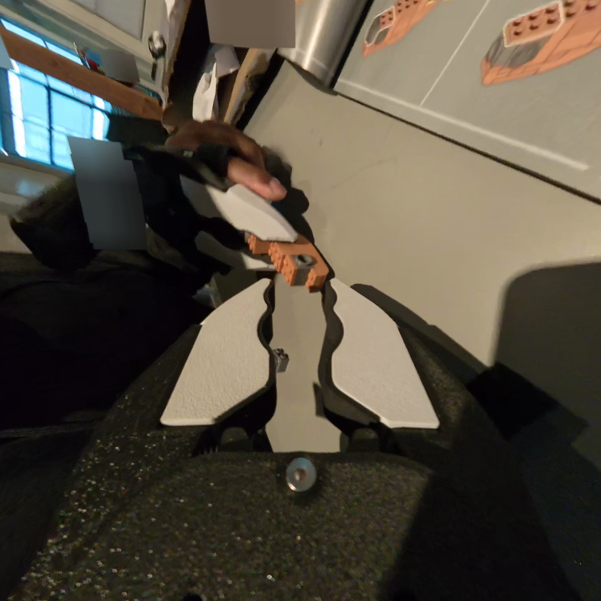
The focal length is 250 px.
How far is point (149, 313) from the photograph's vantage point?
306 millimetres

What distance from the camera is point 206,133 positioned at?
20.3cm

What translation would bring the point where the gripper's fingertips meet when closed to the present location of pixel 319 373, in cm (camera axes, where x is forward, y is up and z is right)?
(3.9, -6.2, 1.4)

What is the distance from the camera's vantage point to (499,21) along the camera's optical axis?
0.350ft

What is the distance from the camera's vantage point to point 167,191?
19.3 centimetres

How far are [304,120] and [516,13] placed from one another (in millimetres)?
154

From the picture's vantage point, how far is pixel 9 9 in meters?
3.402

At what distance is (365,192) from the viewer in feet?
0.533

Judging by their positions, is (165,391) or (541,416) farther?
(541,416)

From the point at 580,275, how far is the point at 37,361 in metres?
0.357

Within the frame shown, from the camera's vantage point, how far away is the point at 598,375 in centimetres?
8.1

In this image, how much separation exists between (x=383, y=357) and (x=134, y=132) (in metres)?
2.505

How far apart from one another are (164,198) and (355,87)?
161 millimetres

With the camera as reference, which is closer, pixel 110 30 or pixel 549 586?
pixel 549 586

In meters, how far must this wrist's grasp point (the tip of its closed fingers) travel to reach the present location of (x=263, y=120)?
0.248

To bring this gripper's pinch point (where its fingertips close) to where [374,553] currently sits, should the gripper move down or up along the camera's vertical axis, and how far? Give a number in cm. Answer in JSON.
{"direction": "down", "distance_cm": 5.0}

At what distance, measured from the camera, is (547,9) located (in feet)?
0.311

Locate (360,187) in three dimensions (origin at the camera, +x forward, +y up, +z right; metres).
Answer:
(0.166, 0.074, 0.040)

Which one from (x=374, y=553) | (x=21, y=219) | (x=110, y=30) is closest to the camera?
(x=374, y=553)

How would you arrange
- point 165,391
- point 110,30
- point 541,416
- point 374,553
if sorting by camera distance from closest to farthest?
point 374,553 < point 165,391 < point 541,416 < point 110,30

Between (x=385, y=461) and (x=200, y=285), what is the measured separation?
378 mm

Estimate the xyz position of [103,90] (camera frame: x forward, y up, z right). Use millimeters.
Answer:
(2081, 1734, -1626)

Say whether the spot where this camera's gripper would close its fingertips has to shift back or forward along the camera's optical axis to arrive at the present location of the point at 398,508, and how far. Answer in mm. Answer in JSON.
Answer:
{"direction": "back", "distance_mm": 99}

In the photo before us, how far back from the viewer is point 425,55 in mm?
132

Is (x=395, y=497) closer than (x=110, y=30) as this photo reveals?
Yes

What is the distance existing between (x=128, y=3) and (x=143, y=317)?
6.930 m

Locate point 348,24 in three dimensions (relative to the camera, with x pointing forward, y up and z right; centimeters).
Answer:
(16.4, 17.9, 3.1)
